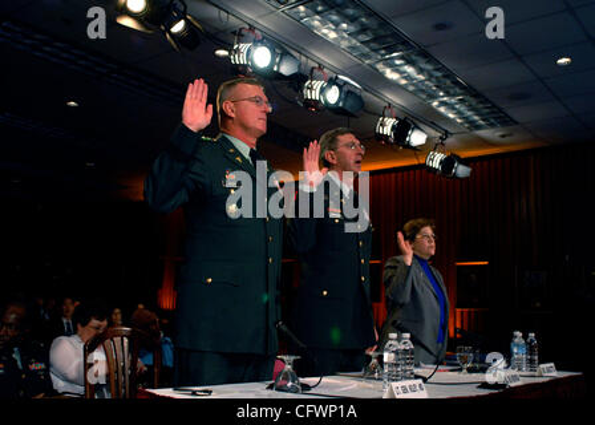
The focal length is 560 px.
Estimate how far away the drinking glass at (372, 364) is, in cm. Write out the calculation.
Opposite edges: (375, 351), (375, 379)
True span across the line of sight ~ 9.1 cm
Apparent span = 379 - 351 = 28 px
Distance from the camera = focal length * true span / apparent span = 560 * 9.1 / 28 = 182.0 cm
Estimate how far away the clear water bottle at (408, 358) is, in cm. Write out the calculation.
Opposite edges: (406, 332), (408, 379)
True span across the line of sight ~ 15.4 cm
Apparent span = sqrt((408 - 406)**2 + (379 - 332)**2) = 47 px
Distance from the camera = focal length * true span / apparent span = 560 * 15.4 / 47 = 183.5 cm
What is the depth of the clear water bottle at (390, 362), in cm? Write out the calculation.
Opposite edges: (396, 333), (384, 391)
True span across the line of sight ~ 18.4 cm
Apparent span = sqrt((396 - 384)**2 + (391 - 333)**2) = 59 px
Distance from the camera = focal length * true span / apparent span = 560 * 18.4 / 59 = 174.6 cm
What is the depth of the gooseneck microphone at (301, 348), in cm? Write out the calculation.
Opposite edges: (281, 320), (309, 390)
True span across the line of sight ~ 20.3 cm
Apparent span = sqrt((309 - 281)**2 + (390 - 320)**2) = 75 px
Distance from the camera = focal length * true span / apparent span = 560 * 20.3 / 75 = 151.6 cm
